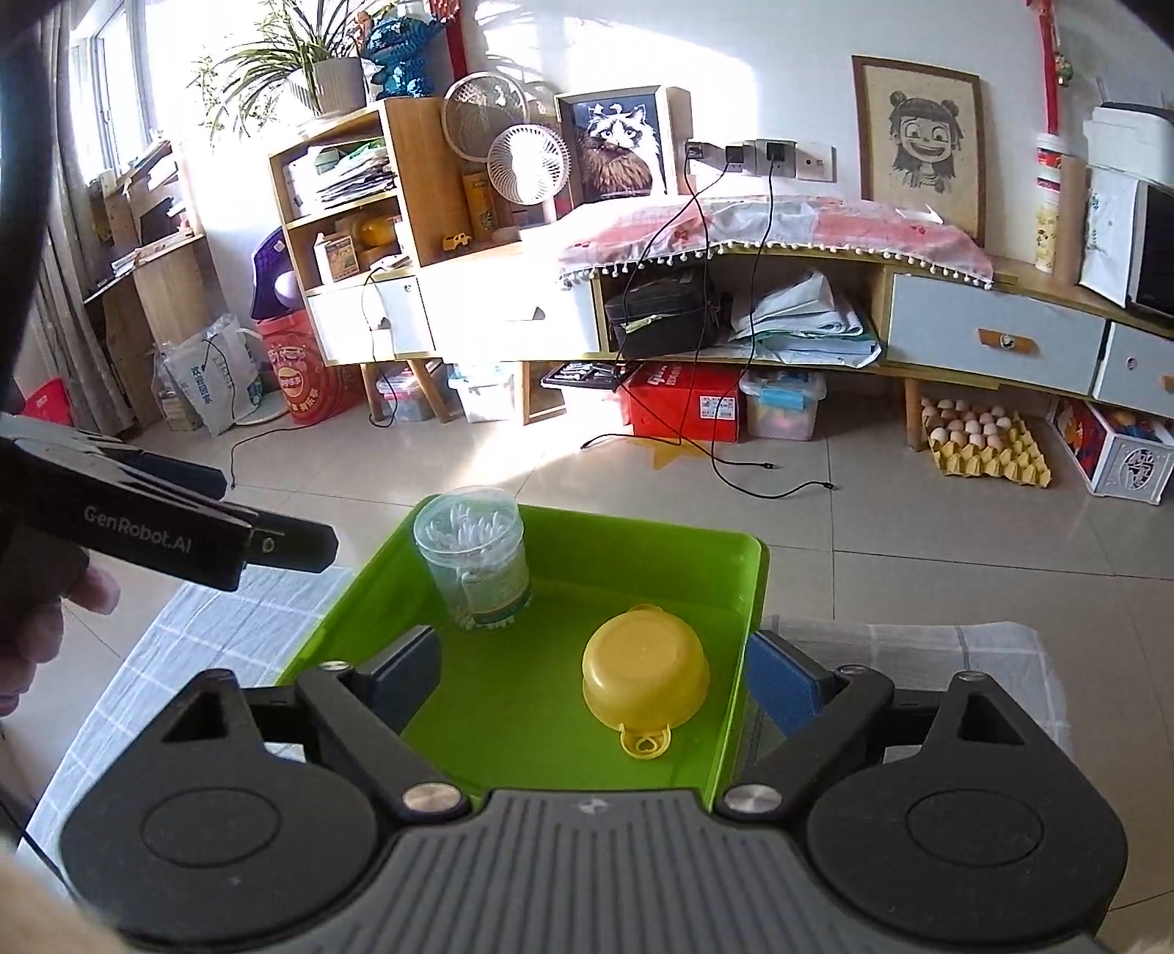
<question>Okay, and how long is the cotton-swab jar? Roughly is fine.</question>
<answer>4 inches</answer>
<question>Quick check: the cotton-swab jar wider than 4 inches? (yes/no)</question>
<answer>no</answer>
